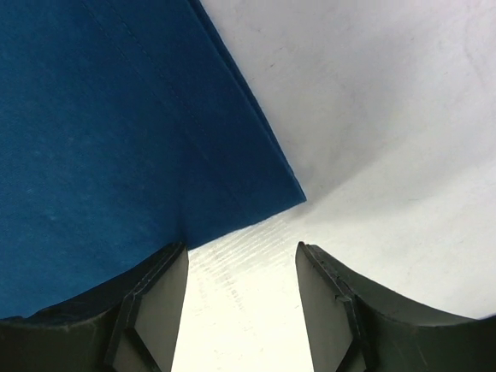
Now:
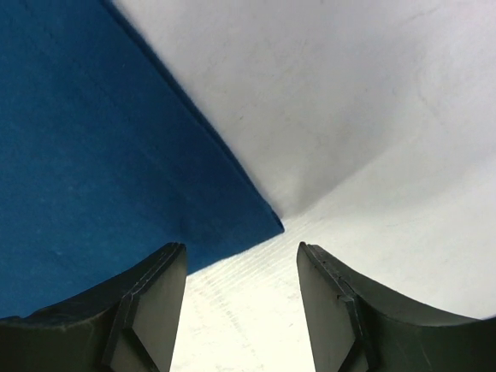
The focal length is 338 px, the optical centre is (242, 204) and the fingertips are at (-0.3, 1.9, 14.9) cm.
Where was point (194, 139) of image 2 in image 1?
[219, 86]
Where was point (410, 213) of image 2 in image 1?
[435, 187]
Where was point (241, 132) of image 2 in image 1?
[271, 81]
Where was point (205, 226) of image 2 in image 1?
[220, 191]
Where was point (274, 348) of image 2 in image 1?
[276, 331]
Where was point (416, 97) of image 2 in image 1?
[463, 52]
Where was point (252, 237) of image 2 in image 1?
[270, 206]
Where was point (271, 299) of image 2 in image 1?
[280, 278]
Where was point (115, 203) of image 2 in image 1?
[122, 160]
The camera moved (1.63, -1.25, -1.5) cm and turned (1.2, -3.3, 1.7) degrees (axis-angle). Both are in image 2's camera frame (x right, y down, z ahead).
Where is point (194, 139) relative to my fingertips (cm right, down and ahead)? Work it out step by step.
In image 1: (219, 86)
Lens distortion: small
With the camera's turn undone = (219, 86) rotated by (-1.2, 3.3, -1.7) degrees = (235, 95)
Disparity in y = 95 - 139 = -44 px
Pixels from centre = 95 - 204 = -109 px
Depth = (focal length · move down - pixels from centre · move ahead) / disparity = (338 · (-1.25) - (-109) · (-1.5)) / (-44) = (-422.5 - 163.5) / (-44) = -586 / (-44) = 13.3 cm
Right of the camera = (x - centre x) · depth / focal length = (194 - 242) · 13.3 / 338 = -1.9 cm
Down from the camera = (y - centre y) · depth / focal length = (139 - 204) · 13.3 / 338 = -2.6 cm
Offset = (right, down, depth) - fingertips = (-1.9, -2.6, 13.3) - (-0.3, 1.9, 14.9) = (-1.6, -4.5, -1.6) cm
Between the fingers? no
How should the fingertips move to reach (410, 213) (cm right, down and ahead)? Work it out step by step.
In image 1: (435, 187)
Lens distortion: small
With the camera's turn undone = (435, 187) rotated by (-1.2, 3.3, -1.7) degrees = (461, 187)
Disparity in x = 461 - 410 = 51 px
Pixels from centre = 461 - 242 = 219 px
Depth = (focal length · move right - pixels from centre · move ahead) / disparity = (338 · 1.63 - 219 · (-1.5)) / 51 = (550.94 - (-328.5)) / 51 = 879.44 / 51 = 17.2 cm
Right of the camera = (x - centre x) · depth / focal length = (410 - 242) · 17.2 / 338 = 8.5 cm
Down from the camera = (y - centre y) · depth / focal length = (213 - 204) · 17.2 / 338 = 0.5 cm
Offset = (right, down, depth) - fingertips = (8.5, 0.5, 17.2) - (-0.3, 1.9, 14.9) = (8.8, -1.4, 2.3) cm
Between the fingers? no
